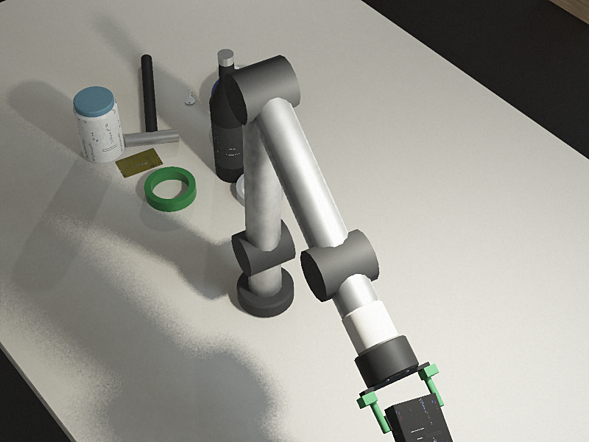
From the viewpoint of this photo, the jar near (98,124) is 2.1 metres away.
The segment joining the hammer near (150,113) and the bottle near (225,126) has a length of 0.3 metres.
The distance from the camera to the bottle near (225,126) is 2.0 metres.
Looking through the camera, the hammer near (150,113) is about 2.2 metres away.
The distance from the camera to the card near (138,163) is 2.2 metres.
